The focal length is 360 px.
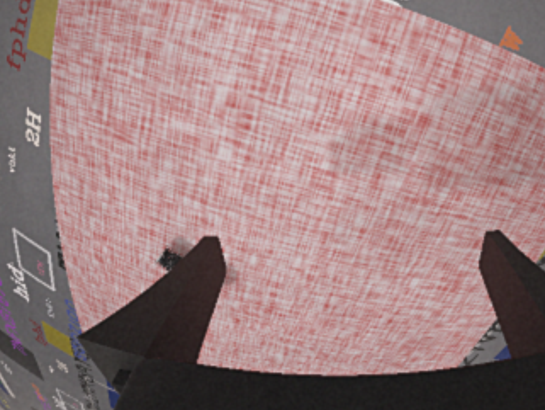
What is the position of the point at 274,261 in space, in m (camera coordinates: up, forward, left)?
(-0.038, 0.241, -0.001)

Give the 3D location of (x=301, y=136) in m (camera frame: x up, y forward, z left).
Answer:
(0.037, 0.193, -0.016)

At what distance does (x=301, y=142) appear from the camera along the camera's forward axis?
0.637 feet

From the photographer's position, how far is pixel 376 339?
27.1 centimetres

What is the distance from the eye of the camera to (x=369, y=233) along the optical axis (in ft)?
0.716

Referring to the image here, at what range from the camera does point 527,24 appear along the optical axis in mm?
137

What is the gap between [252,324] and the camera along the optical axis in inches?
11.01

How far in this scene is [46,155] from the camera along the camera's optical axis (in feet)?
0.766

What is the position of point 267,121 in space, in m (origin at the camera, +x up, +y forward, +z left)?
(0.045, 0.191, 0.003)

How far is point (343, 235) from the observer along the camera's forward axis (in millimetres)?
222

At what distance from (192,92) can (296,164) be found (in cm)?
7.1

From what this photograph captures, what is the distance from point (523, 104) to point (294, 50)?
13.5 cm

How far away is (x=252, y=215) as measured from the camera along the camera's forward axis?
0.736 ft

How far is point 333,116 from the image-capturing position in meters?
0.184
